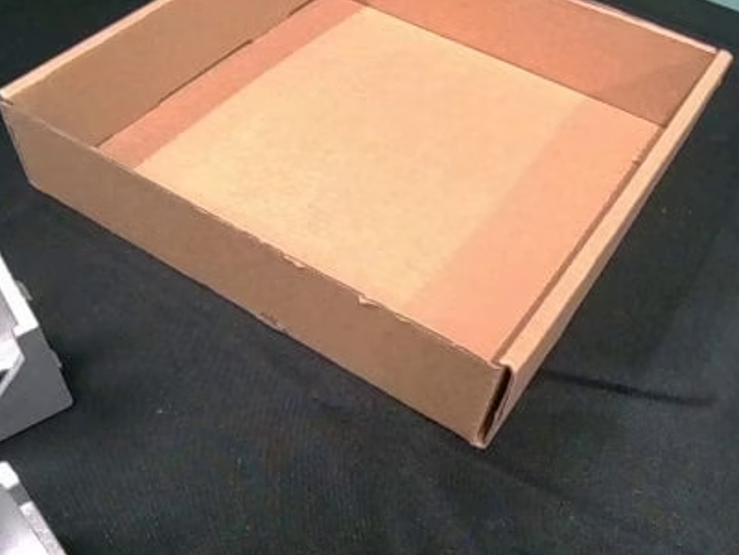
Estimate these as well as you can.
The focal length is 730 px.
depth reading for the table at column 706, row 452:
0.23 m
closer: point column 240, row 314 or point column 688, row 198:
point column 240, row 314
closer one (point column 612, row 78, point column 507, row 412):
point column 507, row 412
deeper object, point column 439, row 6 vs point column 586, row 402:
point column 439, row 6
